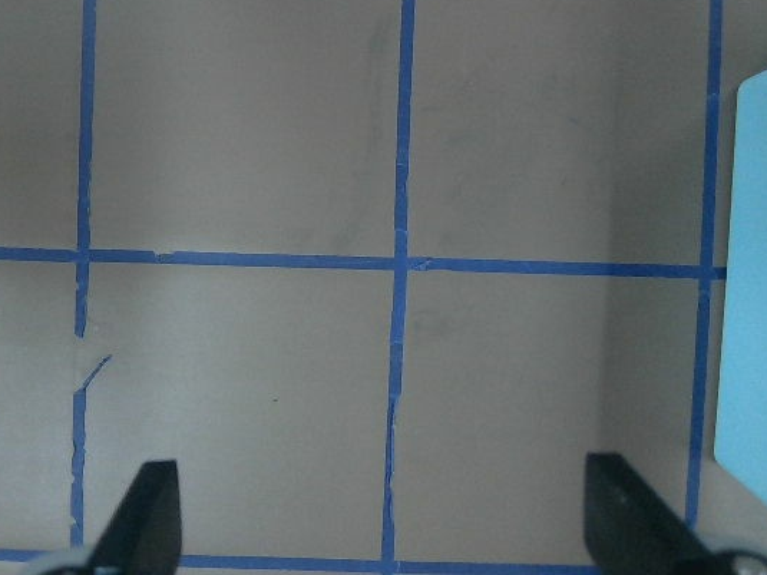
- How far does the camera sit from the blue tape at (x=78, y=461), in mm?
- Seen from the camera, the blue tape at (x=78, y=461) lies at a depth of 519 mm.
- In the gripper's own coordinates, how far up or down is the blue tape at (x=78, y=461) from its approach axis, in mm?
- The up/down move of the end effector in its own frame that lines it up with the blue tape at (x=78, y=461) is 155 mm down.
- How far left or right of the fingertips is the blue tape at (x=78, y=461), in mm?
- The lateral offset of the blue tape at (x=78, y=461) from the gripper fingertips is 210 mm left.
